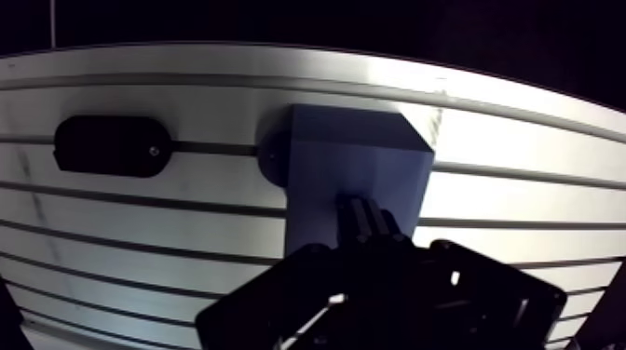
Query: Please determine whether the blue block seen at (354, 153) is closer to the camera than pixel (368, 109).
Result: yes
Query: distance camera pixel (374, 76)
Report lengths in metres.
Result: The camera is 0.226 metres from pixel (374, 76).
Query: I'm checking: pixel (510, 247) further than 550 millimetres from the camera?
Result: no
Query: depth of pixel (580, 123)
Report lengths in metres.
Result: Close to 0.239 metres.
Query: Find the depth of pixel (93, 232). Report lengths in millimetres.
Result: 288 millimetres from the camera.
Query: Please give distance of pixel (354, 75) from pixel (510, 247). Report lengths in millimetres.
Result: My estimate is 220 millimetres.
